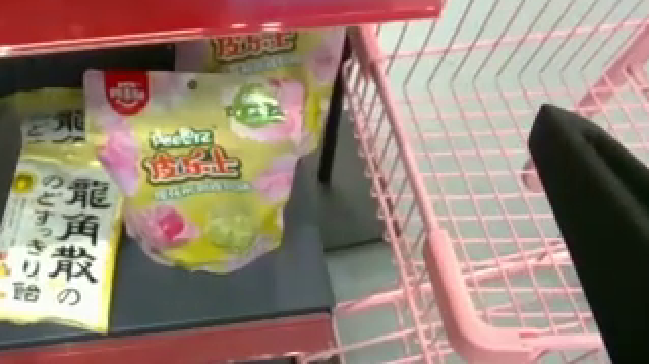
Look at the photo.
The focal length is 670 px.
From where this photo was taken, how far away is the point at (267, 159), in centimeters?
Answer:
52.2
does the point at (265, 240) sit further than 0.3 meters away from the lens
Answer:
yes
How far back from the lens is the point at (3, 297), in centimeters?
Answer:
55.9
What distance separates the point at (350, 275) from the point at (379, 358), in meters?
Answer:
0.160
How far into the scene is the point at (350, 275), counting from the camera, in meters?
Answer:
1.204
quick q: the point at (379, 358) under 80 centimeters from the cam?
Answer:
no
